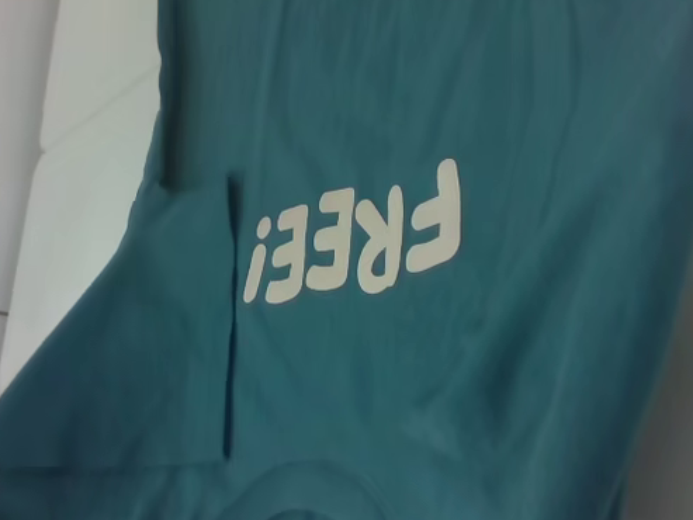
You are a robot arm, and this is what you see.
(1) I need the actual distance from the spot at (395, 447) to the spot at (515, 186), not the on-screen one. (in millimeters)
Solution: 119
(2) Pick the nearer of the spot at (515, 186) and the spot at (73, 194).
Solution: spot at (515, 186)
(3) how far away is the spot at (513, 245) from the camera in this shot
(in millimeters)
Solution: 332
(4) Distance of the spot at (395, 447) from the lens? (in millimeters)
Solution: 360
